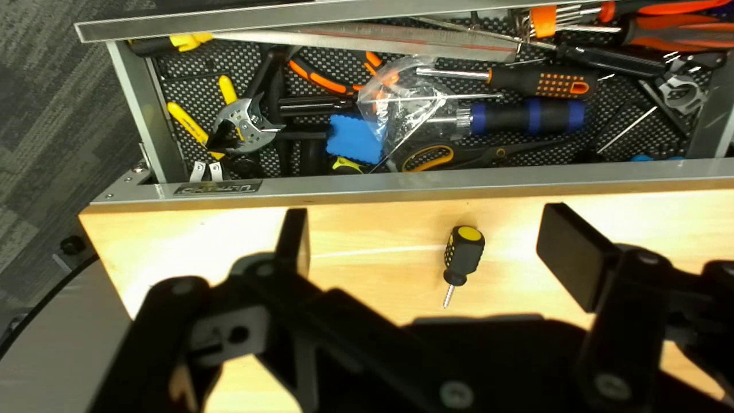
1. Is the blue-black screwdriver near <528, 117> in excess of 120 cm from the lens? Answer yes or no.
No.
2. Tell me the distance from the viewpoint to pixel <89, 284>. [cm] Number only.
114
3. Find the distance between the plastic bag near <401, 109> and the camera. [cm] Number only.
50
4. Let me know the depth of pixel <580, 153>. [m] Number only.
0.54
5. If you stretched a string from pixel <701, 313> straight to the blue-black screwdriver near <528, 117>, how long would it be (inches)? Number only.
16
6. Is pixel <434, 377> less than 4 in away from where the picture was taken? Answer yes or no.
Yes.
